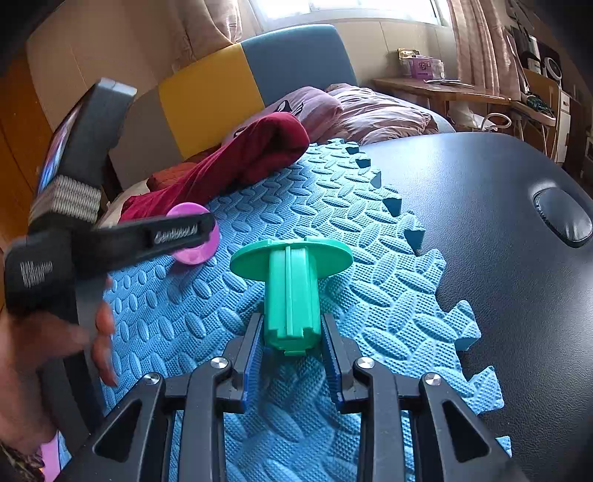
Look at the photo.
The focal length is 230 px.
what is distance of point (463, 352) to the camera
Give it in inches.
3.6 in.
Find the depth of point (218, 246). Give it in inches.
8.2 in.
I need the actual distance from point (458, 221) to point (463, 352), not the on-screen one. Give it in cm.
11.5 cm.
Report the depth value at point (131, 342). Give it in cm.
16.1 cm.
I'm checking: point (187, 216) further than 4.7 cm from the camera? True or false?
True.
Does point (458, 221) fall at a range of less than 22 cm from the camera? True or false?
True.
